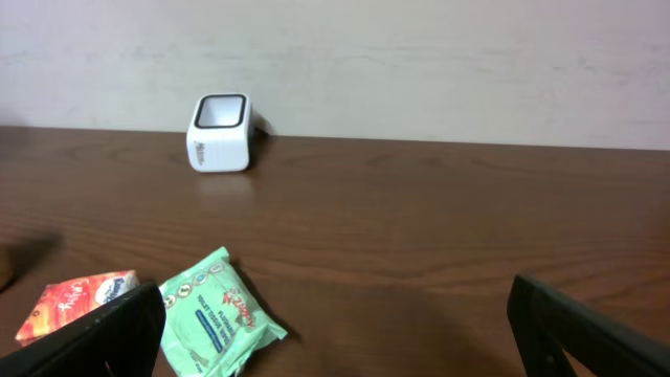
Input: How far are the fingers' ends from the orange packet? A rough figure will do.
Output: about 28 cm
